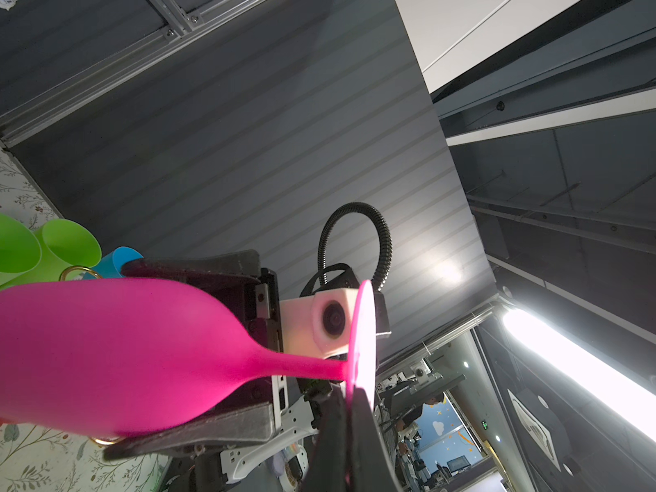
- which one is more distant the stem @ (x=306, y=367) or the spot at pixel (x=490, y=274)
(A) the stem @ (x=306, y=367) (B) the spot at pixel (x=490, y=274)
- B
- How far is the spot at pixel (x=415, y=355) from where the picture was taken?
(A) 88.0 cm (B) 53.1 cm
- A
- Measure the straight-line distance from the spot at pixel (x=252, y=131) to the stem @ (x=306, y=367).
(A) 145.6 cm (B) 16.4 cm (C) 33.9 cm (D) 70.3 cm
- D
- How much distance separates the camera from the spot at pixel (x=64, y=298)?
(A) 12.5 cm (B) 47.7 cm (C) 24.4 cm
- A
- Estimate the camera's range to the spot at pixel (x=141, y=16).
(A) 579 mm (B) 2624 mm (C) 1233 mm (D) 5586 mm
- A
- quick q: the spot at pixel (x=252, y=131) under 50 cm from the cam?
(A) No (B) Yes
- A
